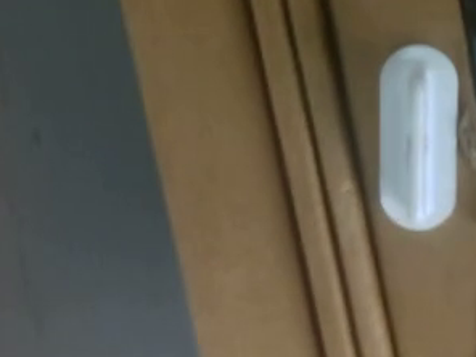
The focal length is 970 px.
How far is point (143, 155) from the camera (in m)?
0.220
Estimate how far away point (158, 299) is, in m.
0.224
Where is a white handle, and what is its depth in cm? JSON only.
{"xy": [418, 137], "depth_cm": 20.3}
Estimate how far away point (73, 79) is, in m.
0.222
